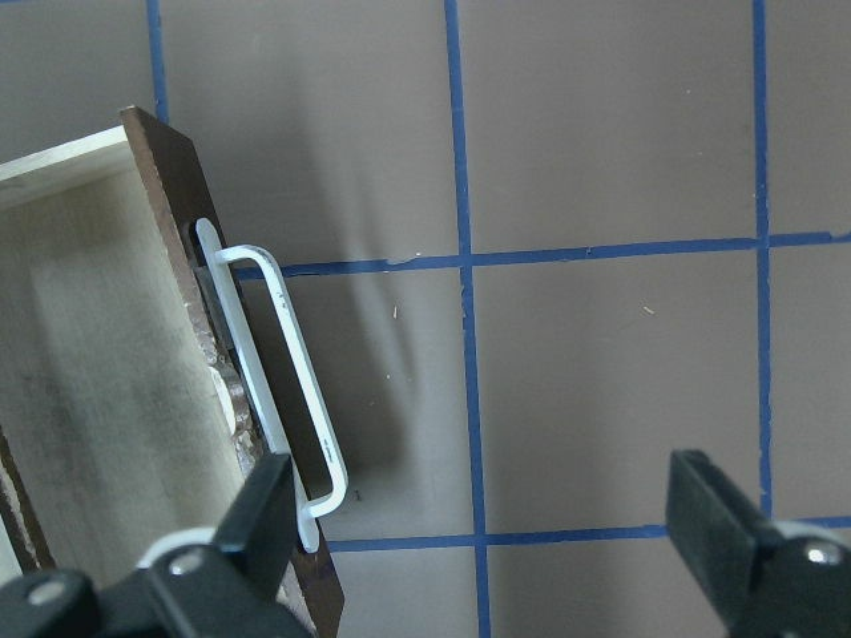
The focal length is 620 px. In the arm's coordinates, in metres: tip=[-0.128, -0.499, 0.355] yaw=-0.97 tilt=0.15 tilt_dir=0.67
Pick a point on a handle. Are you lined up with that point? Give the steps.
Handle: at (220, 258)
Spot straight below the gripper: (465, 340)
Error right in the picture ≈ -0.138 m
Error up in the picture ≈ 0.063 m
Picture right, in the arm's axes = (cos(yaw), sin(yaw)) = (cos(-0.97), sin(-0.97)) = (0.565, -0.825)
Picture up, in the arm's axes = (-sin(yaw), cos(yaw)) = (0.825, 0.565)
Move = error right × picture right + error up × picture up = -0.138 × (0.565, -0.825) + 0.063 × (0.825, 0.565) = (-0.026, 0.149) m
Target = tip + move = (-0.128, -0.499) + (-0.026, 0.149) = (-0.154, -0.350) m
Distance to move = √((-0.026)² + 0.149²) = 0.151 m
Lined up (within 0.02 m)? 0.151 ≥ 0.02, so no
